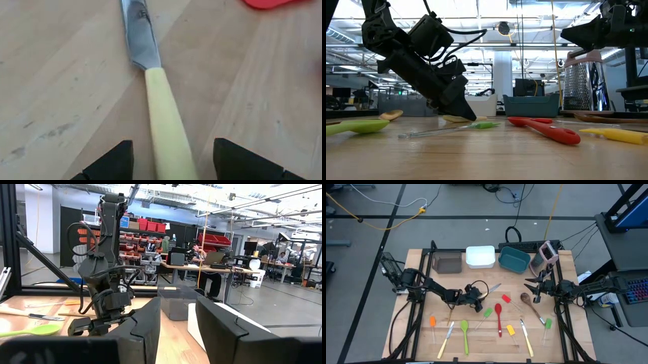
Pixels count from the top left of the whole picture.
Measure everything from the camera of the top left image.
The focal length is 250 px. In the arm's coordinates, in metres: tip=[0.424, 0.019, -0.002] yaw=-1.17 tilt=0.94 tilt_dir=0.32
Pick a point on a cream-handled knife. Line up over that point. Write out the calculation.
Cream-handled knife: pixel (161, 117)
Where the gripper would land: (170, 147)
Gap right in the picture ≈ -0.004 m
Gap up in the picture ≈ 0.014 m
Picture right, in the arm's axes = (cos(yaw), sin(yaw)) = (cos(-1.17), sin(-1.17)) = (0.390, -0.921)
Picture up, in the arm's axes = (-sin(yaw), cos(yaw)) = (0.921, 0.390)
Move = gap right × picture right + gap up × picture up = -0.004 × (0.390, -0.921) + 0.014 × (0.921, 0.390) = (0.011, 0.009) m
New position = tip + move = (0.424, 0.019) + (0.011, 0.009) = (0.435, 0.028) m
Length of the move = √(0.011² + 0.009²) = 0.014 m
Lined up before the move (within 0.02 m)? 0.014 < 0.02, so yes
